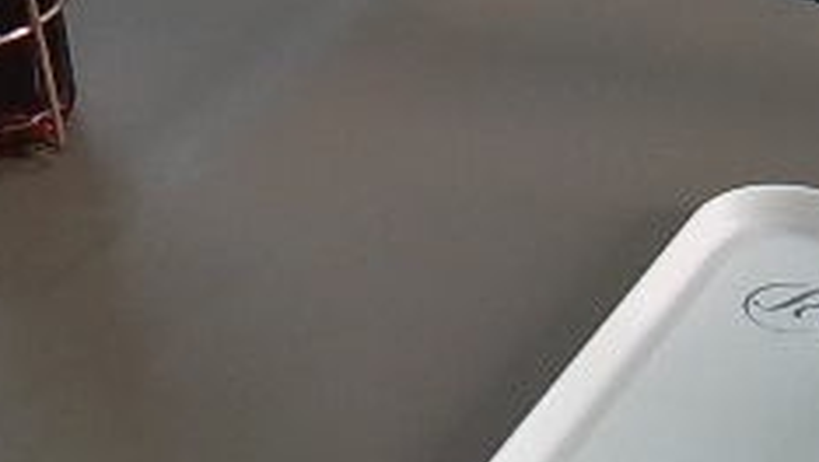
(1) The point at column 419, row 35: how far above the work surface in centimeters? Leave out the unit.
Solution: 0.0
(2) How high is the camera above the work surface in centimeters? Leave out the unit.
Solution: 35.2
